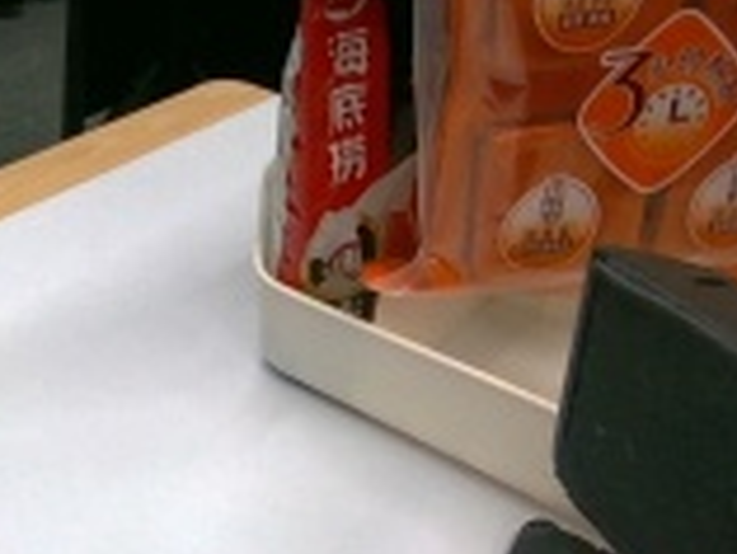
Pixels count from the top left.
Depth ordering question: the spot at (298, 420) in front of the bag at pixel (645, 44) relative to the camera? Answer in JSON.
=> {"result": false}
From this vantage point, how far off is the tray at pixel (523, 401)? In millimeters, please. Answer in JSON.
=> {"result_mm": 370}
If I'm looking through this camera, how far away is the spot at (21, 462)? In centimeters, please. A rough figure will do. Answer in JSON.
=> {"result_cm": 37}
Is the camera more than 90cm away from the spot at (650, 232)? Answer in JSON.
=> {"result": false}
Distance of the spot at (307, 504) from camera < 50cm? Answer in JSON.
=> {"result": true}
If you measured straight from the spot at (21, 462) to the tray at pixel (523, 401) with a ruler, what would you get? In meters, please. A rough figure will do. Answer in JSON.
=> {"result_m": 0.19}
